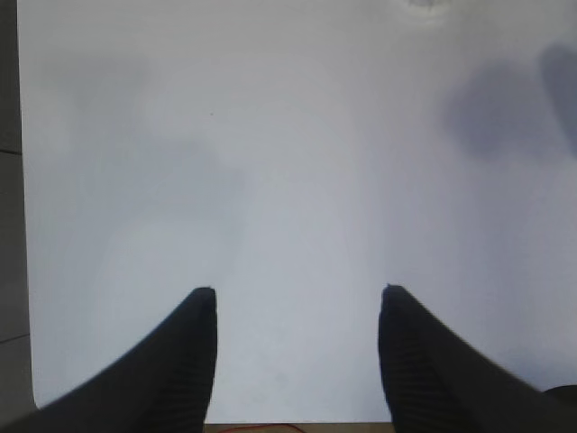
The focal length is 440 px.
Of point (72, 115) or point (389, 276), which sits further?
point (72, 115)

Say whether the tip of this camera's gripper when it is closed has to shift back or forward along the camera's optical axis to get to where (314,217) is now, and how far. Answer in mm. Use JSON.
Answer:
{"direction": "forward", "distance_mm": 249}

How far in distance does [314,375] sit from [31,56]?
1.309ft

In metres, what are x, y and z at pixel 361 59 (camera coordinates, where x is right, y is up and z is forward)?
(0.060, 0.119, 0.371)

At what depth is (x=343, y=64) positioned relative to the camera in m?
0.374

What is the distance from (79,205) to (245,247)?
16.4 cm

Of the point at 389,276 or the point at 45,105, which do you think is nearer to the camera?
the point at 389,276

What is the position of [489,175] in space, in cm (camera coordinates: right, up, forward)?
(15.4, 2.0, 34.4)

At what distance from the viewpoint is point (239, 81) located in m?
0.392

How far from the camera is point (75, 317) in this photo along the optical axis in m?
0.405

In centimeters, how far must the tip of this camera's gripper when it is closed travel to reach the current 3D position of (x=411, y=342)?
3.6

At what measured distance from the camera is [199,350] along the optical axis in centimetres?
10.0

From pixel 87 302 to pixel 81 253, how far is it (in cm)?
4.4

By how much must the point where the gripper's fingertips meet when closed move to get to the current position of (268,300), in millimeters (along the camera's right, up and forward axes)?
(-20, -51, 252)

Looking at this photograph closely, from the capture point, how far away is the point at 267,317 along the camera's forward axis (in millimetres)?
372

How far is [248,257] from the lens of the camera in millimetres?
379

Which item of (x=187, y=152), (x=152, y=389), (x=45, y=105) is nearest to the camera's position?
(x=152, y=389)

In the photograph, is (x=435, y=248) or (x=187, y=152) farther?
(x=187, y=152)

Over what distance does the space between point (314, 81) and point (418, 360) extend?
31.8cm

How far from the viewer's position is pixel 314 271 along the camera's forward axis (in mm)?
367

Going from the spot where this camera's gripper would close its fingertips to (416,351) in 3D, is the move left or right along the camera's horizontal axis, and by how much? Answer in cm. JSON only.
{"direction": "right", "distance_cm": 2.4}

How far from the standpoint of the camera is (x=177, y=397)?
85 mm

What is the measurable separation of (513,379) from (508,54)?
0.334m

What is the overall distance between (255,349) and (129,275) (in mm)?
131

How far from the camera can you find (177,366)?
85 millimetres

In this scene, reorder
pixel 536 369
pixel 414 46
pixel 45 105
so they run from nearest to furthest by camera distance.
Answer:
pixel 536 369
pixel 414 46
pixel 45 105

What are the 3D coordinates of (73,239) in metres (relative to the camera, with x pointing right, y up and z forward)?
(-0.199, -0.035, 0.412)
